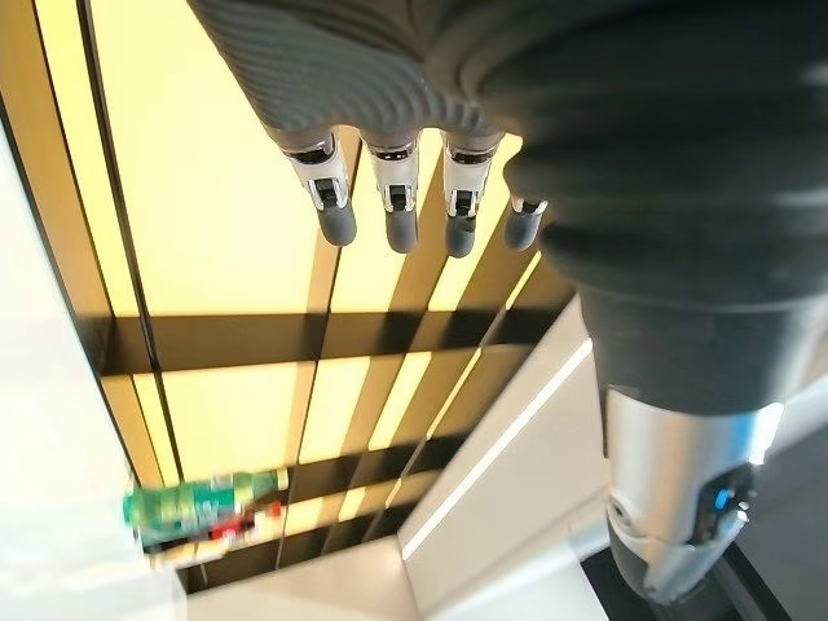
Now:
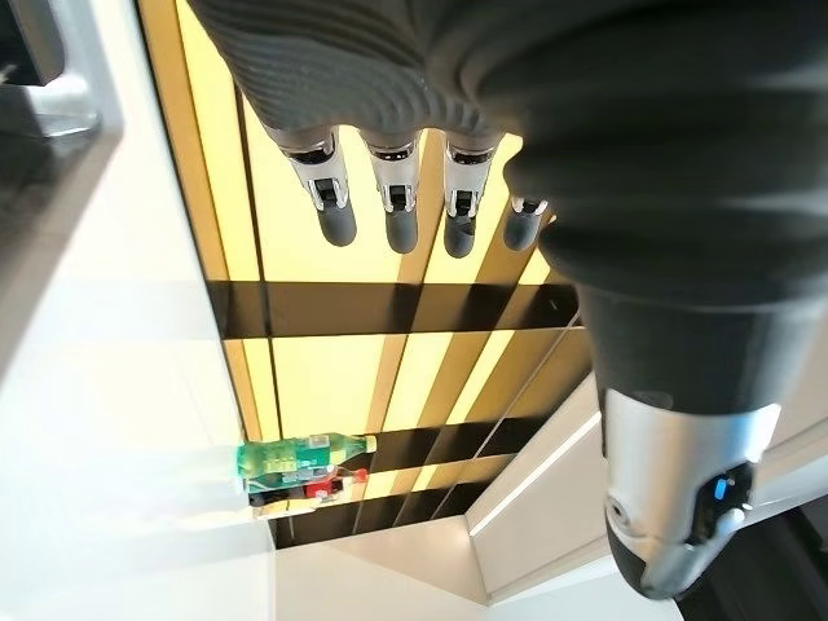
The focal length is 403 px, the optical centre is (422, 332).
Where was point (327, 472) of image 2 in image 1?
[234, 514]
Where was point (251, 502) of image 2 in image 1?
[147, 552]
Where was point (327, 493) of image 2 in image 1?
[237, 533]
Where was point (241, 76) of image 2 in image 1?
on the gripper
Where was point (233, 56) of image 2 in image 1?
on the gripper
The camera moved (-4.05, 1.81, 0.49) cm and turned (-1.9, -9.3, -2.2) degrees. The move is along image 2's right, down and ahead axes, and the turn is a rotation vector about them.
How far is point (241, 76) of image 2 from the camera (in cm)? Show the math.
Same point in image 1: it moves with the camera, so can't triangulate
Depth by eye ≈ 8.4 cm
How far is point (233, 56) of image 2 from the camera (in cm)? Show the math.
Same point in image 1: it moves with the camera, so can't triangulate
Depth by eye ≈ 7.9 cm
